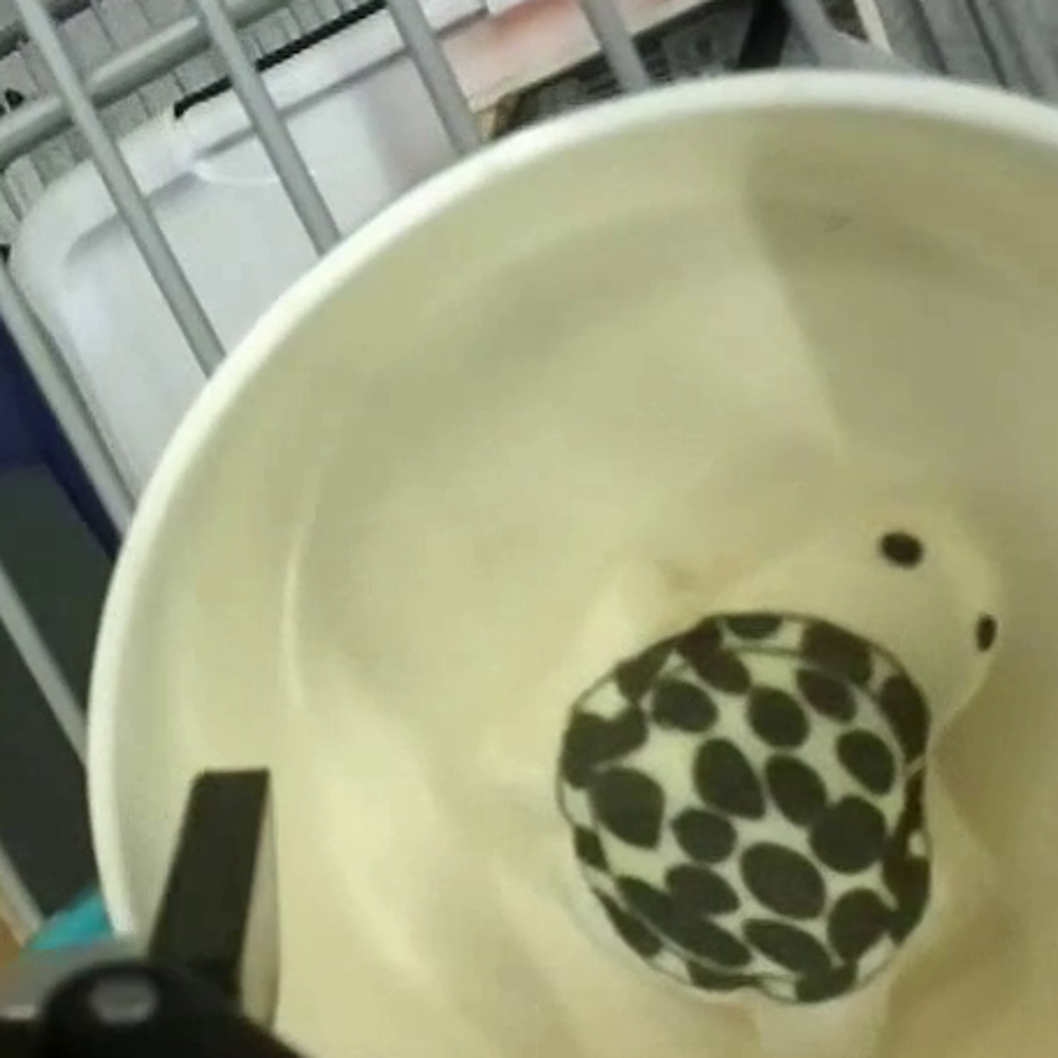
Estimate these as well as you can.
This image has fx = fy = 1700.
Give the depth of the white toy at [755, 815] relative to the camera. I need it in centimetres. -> It's 20.3 cm away.
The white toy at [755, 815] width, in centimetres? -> Best guess: 4.6 cm.
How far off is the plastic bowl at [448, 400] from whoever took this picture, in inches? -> It's about 7.1 in away.
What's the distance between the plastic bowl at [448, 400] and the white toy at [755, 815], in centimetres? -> Looks like 6.3 cm.
